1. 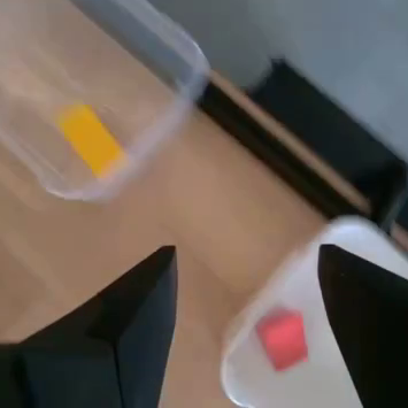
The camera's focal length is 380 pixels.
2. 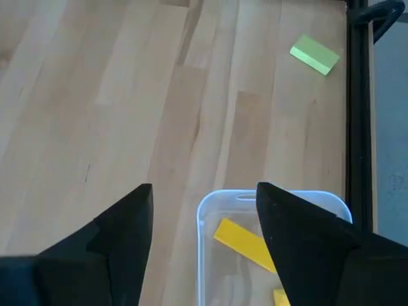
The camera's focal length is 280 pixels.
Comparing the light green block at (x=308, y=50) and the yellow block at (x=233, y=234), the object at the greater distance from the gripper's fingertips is the light green block.
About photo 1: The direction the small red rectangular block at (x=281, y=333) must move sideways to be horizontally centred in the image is left.
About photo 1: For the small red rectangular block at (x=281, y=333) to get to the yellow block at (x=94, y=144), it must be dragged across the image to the left.
